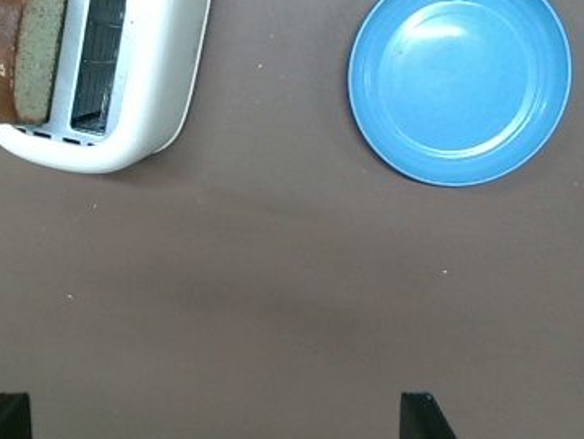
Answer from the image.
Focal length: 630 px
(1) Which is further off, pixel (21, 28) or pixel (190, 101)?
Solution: pixel (190, 101)
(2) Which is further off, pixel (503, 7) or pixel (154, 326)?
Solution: pixel (154, 326)
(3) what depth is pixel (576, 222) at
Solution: 24.4 in
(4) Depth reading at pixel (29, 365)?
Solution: 26.1 in
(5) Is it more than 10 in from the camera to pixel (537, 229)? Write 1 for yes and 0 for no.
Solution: 1
